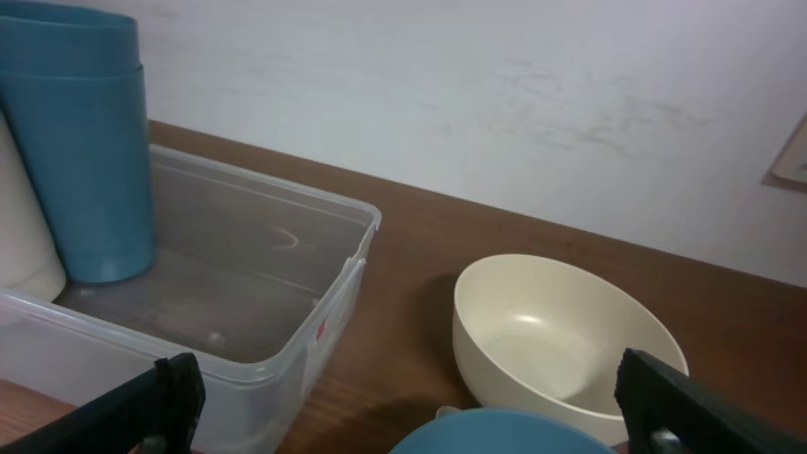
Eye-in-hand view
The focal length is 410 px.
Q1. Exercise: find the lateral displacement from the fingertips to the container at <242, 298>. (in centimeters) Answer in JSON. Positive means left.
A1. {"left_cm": 13.9}

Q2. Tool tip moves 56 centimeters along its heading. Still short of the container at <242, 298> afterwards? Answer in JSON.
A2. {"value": false}

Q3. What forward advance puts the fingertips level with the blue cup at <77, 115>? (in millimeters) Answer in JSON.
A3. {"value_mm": 197}

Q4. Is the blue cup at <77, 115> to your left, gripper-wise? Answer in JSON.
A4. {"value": true}

